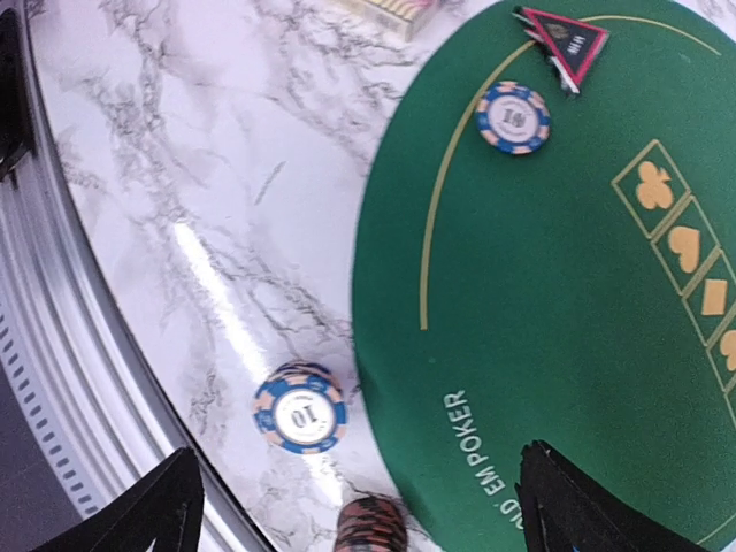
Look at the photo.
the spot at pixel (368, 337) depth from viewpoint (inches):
8.0
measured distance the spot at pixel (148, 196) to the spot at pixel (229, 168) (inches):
2.2
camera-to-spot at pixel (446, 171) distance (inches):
8.1
